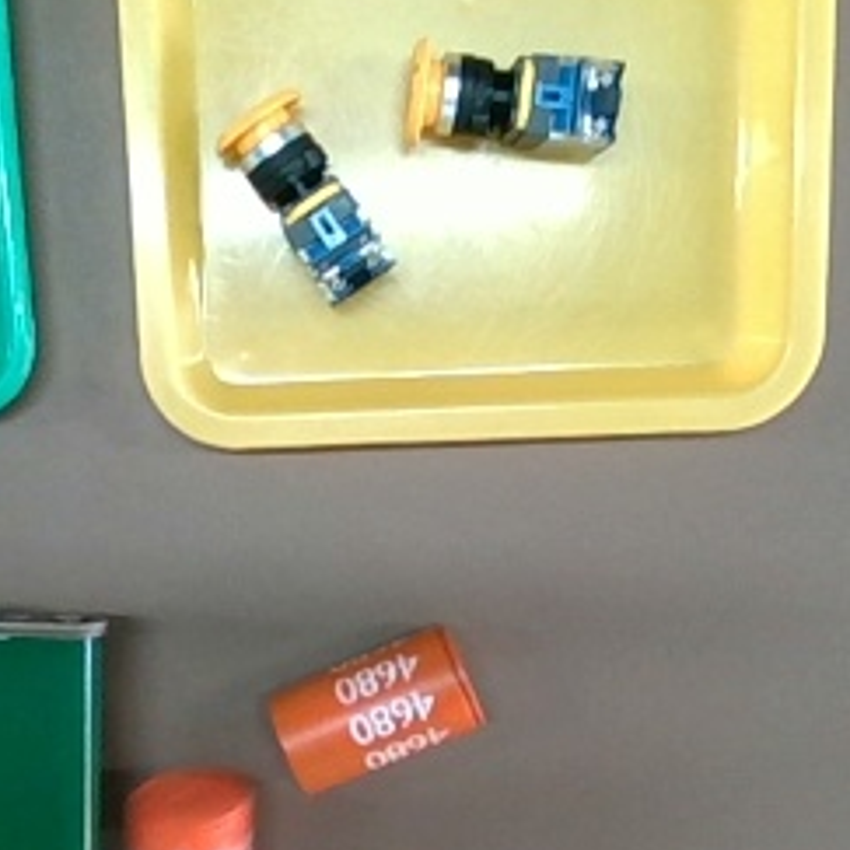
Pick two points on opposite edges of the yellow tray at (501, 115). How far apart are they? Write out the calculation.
Physical size ≈ 26.6 cm
Opposite edges: (127, 115), (827, 115)
Size in the image = 827 − 127 = 700 px
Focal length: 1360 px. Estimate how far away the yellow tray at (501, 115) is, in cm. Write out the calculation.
Distance = focal length × physical size ÷ size in the image = 1360 × 26.6 ÷ 700 = 51.7 cm
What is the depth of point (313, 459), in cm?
55.7
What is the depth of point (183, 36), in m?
0.523
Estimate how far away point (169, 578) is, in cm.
56.8
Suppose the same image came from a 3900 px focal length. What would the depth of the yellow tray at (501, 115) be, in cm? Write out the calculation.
Distance = focal length × physical size ÷ size in the image = 3900 × 26.6 ÷ 700 = 148.2 cm
